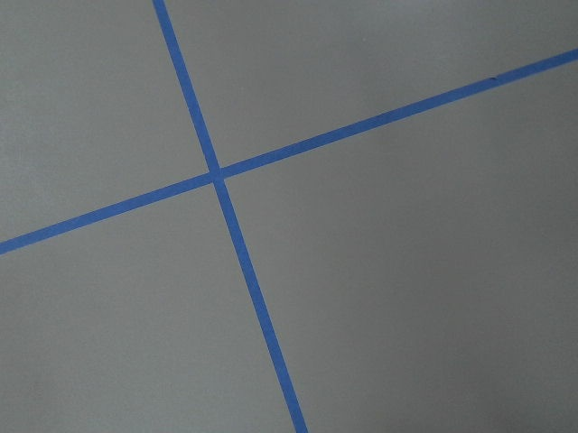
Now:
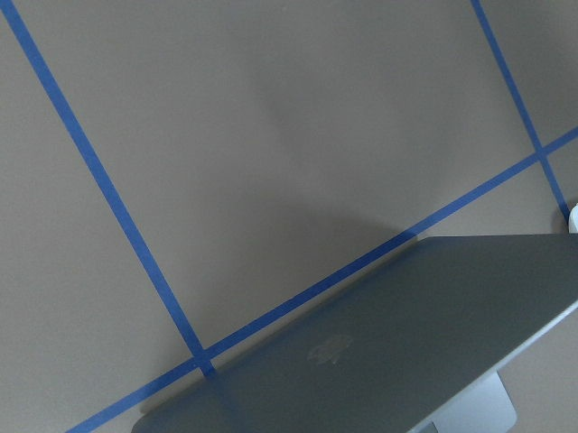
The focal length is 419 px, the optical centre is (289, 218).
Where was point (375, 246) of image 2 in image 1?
out of view
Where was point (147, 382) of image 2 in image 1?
out of view
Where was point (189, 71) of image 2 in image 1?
[388, 328]
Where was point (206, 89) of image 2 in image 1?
[401, 346]
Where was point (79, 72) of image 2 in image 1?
[292, 322]
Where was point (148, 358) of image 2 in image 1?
out of view
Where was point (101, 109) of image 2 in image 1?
[306, 357]
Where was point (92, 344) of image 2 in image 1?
out of view
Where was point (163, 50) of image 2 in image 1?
[367, 306]
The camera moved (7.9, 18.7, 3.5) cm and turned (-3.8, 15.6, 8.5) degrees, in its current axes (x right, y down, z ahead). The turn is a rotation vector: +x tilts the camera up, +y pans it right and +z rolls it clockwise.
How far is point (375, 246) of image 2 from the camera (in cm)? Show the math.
Match in image 1: out of view, so can't triangulate
Estimated depth ≈ 38.9 cm
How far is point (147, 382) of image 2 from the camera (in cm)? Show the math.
Match in image 1: out of view, so can't triangulate
Estimated depth ≈ 33.1 cm
